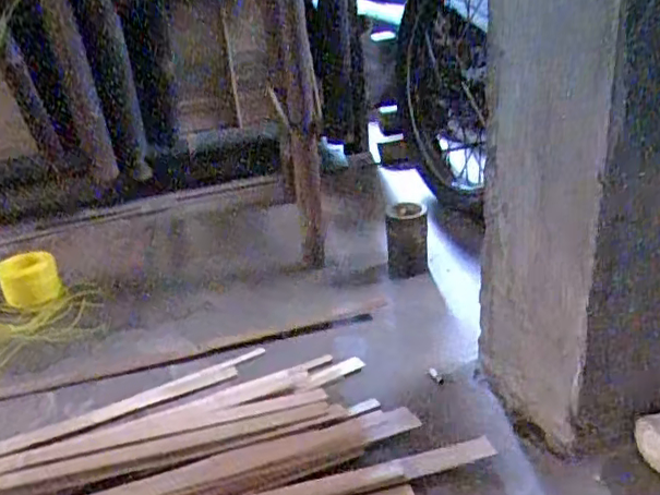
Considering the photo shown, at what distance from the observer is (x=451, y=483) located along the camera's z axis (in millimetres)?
697

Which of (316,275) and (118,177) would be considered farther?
(118,177)

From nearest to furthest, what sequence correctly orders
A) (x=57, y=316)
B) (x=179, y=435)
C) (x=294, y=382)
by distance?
1. (x=179, y=435)
2. (x=294, y=382)
3. (x=57, y=316)

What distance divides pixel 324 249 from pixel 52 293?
0.497m

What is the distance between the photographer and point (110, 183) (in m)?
1.527

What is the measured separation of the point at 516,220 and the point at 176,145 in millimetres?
924

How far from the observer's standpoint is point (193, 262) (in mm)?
1185

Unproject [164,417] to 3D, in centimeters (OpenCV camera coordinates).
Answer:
(-21.1, 21.6, 81.9)

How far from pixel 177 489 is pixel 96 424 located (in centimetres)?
18.1

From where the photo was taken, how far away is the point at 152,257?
1174 mm

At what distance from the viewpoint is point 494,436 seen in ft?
2.420

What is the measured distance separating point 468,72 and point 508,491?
699 mm

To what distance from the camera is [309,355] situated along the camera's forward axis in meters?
0.944

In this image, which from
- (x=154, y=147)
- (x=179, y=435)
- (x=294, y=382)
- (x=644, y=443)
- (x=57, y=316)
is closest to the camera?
(x=644, y=443)

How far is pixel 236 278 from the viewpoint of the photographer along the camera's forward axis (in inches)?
47.15

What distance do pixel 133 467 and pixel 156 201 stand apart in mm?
784

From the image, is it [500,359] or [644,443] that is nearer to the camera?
[644,443]

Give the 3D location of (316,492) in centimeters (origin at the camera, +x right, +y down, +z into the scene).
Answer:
(-1.4, 26.2, 69.0)

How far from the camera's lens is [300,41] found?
3.610 ft

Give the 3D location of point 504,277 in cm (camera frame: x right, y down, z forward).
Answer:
(20.9, 3.6, 77.8)

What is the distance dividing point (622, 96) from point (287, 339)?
0.562 metres

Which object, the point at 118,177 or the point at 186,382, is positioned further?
the point at 118,177

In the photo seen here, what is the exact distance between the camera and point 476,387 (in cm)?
81.6
